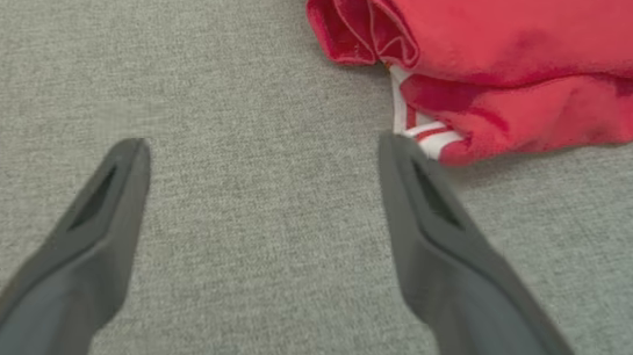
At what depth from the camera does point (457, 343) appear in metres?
0.080

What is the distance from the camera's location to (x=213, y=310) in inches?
6.23

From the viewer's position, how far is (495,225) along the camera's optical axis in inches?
7.17

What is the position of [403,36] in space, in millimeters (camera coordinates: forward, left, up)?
(180, -27, 44)

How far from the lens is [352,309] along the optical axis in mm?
163

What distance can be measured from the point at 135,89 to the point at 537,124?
0.442ft

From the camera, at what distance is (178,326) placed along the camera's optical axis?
155 mm

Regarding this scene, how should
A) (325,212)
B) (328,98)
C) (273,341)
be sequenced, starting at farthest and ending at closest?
1. (328,98)
2. (325,212)
3. (273,341)

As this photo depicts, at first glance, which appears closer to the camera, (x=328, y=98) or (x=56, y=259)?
(x=56, y=259)

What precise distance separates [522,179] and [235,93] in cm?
10.0

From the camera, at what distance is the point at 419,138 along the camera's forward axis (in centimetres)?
18.5

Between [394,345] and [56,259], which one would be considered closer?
[56,259]

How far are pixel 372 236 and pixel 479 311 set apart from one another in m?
0.098

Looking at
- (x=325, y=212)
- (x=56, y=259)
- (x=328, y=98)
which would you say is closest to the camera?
(x=56, y=259)

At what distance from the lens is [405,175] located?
9.7 centimetres

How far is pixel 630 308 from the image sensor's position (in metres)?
0.173

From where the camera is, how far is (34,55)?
209mm

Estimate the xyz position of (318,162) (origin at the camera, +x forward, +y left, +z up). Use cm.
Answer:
(18.9, 0.0, 0.5)

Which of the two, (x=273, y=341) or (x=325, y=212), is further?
(x=325, y=212)

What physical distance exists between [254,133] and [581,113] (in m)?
0.106

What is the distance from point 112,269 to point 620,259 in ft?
0.505

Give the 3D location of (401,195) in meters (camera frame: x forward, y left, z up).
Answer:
(0.096, -0.013, -0.003)

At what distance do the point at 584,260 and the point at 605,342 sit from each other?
0.024 meters
